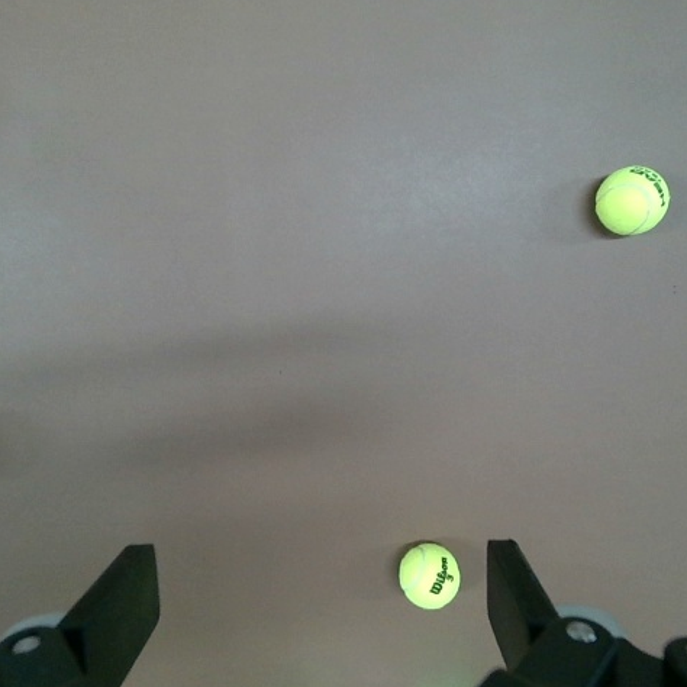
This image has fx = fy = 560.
Before I pick it up, is the ball near <632, 199> wider than 10 cm?
[A] No
[B] Yes
A
